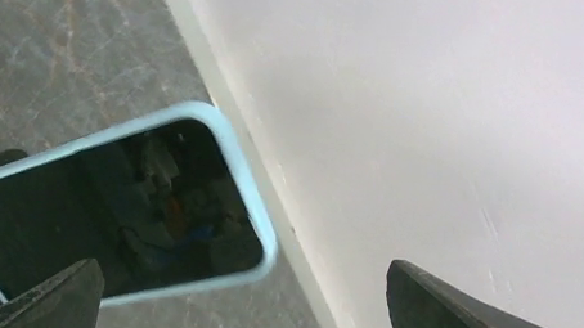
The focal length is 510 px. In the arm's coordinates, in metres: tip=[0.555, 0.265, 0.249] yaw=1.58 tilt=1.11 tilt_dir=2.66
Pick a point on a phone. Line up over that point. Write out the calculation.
Phone: at (153, 197)
Where the gripper would land: (82, 257)
Gap right in the image ≈ 0.008 m
Gap up in the image ≈ 0.025 m
Image right, in the arm's axes = (cos(yaw), sin(yaw)) = (cos(1.58), sin(1.58)) = (-0.009, 1.000)
Image up, in the arm's axes = (-sin(yaw), cos(yaw)) = (-1.000, -0.009)
Move = gap right · image right + gap up · image up = 0.008 · (-0.009, 1.000) + 0.025 · (-1.000, -0.009) = (-0.025, 0.008) m
Target = tip + move = (0.555, 0.265) + (-0.025, 0.008) = (0.530, 0.273) m
Length of the move = √((-0.025)² + 0.008²) = 0.026 m
Already lined up (within 0.02 m)? 0.026 ≥ 0.02, so no
